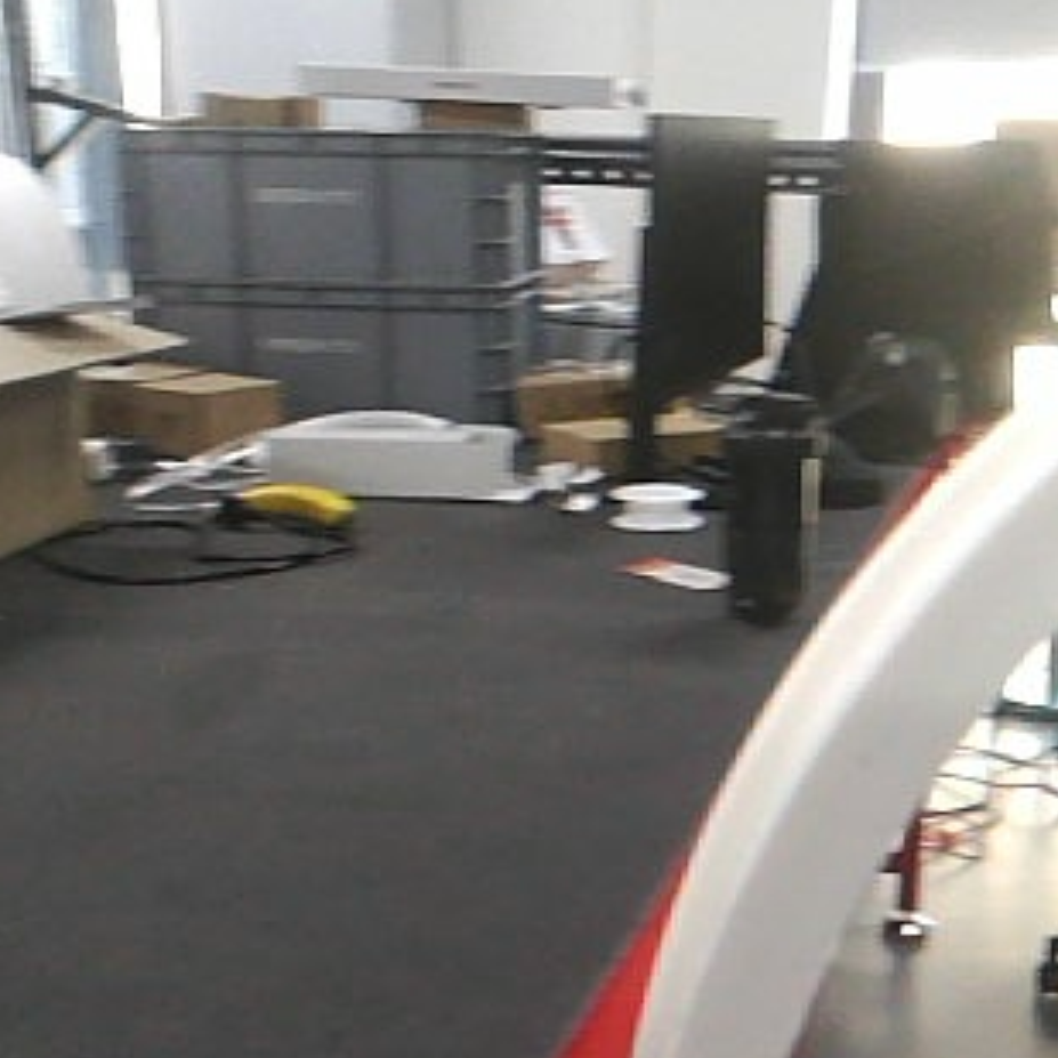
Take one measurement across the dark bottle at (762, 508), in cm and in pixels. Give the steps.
Real size: about 7.9 cm
Endpoints: (727, 508), (816, 508)
Size in pixels = 816 - 727 = 89 px
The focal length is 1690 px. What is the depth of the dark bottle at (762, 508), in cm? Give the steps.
Distance from the camera = focal length * real size / size in pixels = 1690 * 7.9 / 89 = 150.0 cm
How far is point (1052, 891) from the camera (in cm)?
269.3
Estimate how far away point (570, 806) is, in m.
1.153
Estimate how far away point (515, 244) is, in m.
2.392
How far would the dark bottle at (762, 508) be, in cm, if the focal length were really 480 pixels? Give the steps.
Distance from the camera = focal length * real size / size in pixels = 480 * 7.9 / 89 = 42.6 cm
